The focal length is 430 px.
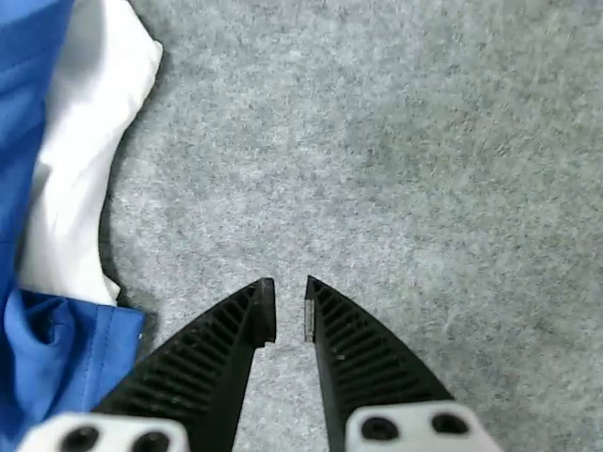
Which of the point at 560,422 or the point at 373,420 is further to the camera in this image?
the point at 560,422

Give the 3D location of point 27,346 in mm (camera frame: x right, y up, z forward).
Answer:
(-90, -43, 148)

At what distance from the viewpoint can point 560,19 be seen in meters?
0.165

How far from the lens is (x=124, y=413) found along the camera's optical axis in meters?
0.078

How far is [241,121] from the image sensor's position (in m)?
0.174

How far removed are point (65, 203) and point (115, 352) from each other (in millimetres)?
64

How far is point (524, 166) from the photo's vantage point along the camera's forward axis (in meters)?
0.177

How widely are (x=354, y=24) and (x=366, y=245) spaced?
0.291 feet

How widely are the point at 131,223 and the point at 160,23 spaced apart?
8.1 centimetres

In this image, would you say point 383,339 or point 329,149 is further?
point 329,149

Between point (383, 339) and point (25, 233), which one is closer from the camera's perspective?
point (383, 339)

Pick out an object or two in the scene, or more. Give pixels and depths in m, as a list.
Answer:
- white cloth (79, 178): 0.159 m
- grey table cover (425, 141): 0.175 m
- blue shirt (46, 371): 0.155 m

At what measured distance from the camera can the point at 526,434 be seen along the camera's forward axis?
201 millimetres

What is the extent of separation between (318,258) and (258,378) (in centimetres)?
6.4

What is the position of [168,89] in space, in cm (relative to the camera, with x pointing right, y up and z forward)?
(-4.8, 5.2, 17.1)

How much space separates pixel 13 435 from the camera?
16.1 cm

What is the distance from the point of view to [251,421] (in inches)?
8.01

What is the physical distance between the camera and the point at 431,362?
195mm
